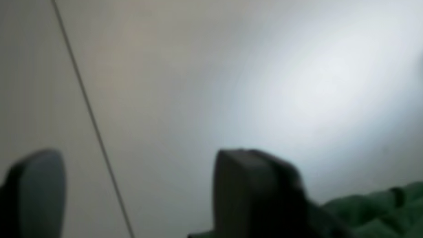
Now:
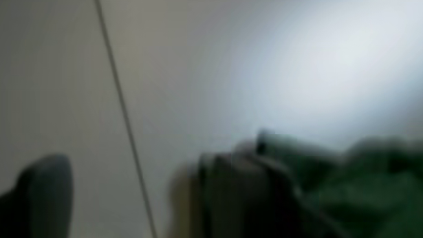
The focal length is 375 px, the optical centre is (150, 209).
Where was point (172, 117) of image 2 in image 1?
[161, 203]
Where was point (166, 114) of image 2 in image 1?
[156, 201]
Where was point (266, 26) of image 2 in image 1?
[234, 113]
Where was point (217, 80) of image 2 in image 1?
[196, 165]
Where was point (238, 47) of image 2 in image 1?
[211, 135]
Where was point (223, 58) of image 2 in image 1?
[199, 146]
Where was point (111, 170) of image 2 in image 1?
out of view
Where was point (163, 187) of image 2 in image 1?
out of view
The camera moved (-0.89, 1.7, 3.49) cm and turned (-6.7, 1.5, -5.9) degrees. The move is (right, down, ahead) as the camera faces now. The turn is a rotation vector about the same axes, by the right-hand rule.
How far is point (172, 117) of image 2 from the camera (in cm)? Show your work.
Match in image 1: (161, 203)
Lens distortion: small
With the camera's turn undone = (161, 203) rotated by (6.7, -1.5, 5.9) degrees = (154, 160)
Parallax in y = 160 - 117 = 43 px
Pixels from centre = 160 - 209 = -49 px
Depth = (focal length * move down - pixels from centre * move ahead) / parallax = (375 * 1.7 - (-49) * 3.49) / 43 = (637.5 - (-171.01)) / 43 = 808.51 / 43 = 18.8 cm
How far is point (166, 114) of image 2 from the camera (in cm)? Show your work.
Match in image 1: (156, 201)
Lens distortion: small
With the camera's turn undone = (156, 201) rotated by (6.7, -1.5, 5.9) degrees = (149, 157)
Parallax in y = 157 - 114 = 43 px
Pixels from centre = 157 - 209 = -52 px
Depth = (focal length * move down - pixels from centre * move ahead) / parallax = (375 * 1.7 - (-52) * 3.49) / 43 = (637.5 - (-181.48)) / 43 = 818.98 / 43 = 19.0 cm
